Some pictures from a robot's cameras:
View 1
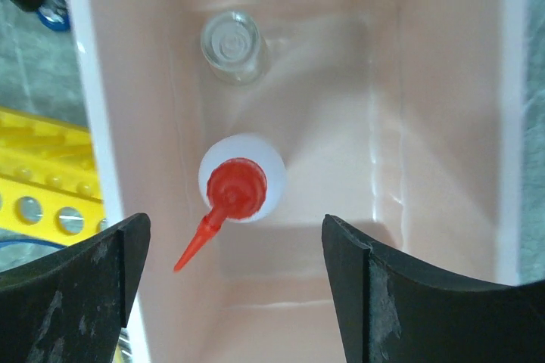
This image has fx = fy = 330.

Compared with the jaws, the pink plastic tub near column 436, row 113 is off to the right.
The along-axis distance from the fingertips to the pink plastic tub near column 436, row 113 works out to 9.1 cm.
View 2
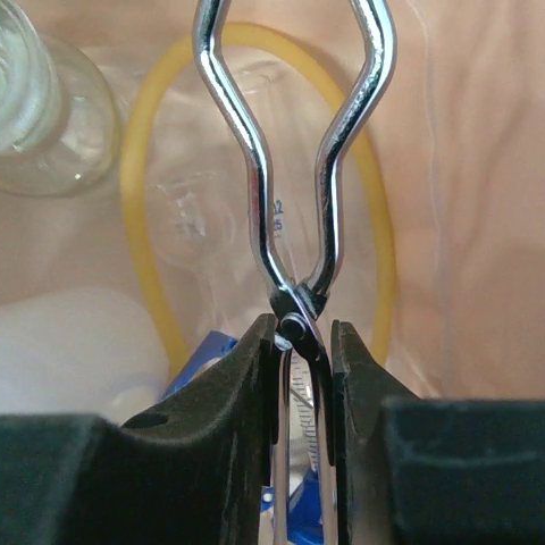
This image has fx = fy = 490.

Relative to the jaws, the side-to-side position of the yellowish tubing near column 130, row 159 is 6.5 cm to the left.
